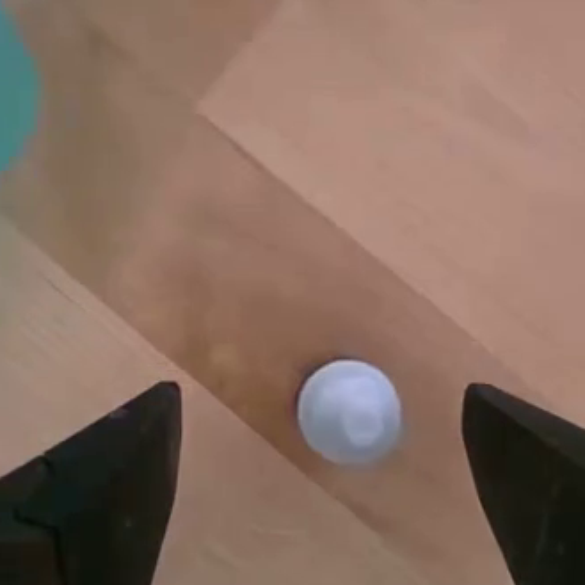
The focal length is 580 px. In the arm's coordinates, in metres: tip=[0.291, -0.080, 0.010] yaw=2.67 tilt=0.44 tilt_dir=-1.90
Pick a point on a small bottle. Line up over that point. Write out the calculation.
Small bottle: at (347, 409)
Spot straight below the gripper: (332, 415)
Error right in the picture ≈ 0.004 m
Error up in the picture ≈ 0.002 m
Picture right, in the arm's axes = (cos(yaw), sin(yaw)) = (cos(2.67), sin(2.67)) = (-0.891, 0.454)
Picture up, in the arm's axes = (-sin(yaw), cos(yaw)) = (-0.454, -0.891)
Move = error right × picture right + error up × picture up = 0.004 × (-0.891, 0.454) + 0.002 × (-0.454, -0.891) = (-0.004, 0.000) m
Goal = tip + move = (0.291, -0.080) + (-0.004, 0.000) = (0.287, -0.080) m
Length of the move = √((-0.004)² + 0.000²) = 0.004 m
Lined up before the move (within 0.02 m)? 0.004 < 0.02, so yes
